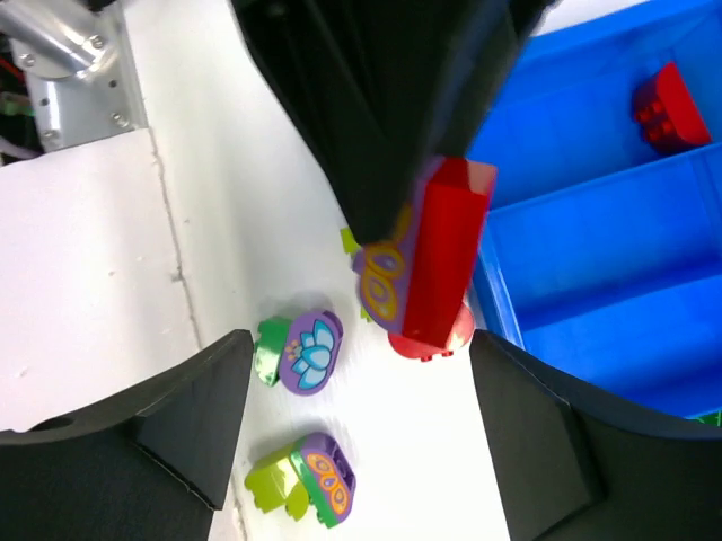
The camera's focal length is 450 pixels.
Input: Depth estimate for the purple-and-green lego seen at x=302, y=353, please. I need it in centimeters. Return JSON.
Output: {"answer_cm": 32.8}
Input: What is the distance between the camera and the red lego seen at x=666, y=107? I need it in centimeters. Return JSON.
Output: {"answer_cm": 30.5}
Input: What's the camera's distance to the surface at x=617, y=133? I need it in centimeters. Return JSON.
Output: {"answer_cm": 33.7}
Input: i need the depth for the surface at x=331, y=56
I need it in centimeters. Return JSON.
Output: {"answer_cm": 11.5}
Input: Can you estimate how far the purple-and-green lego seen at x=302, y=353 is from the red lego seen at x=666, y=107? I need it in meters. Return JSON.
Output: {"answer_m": 0.310}
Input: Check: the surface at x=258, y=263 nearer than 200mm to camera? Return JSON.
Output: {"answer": false}
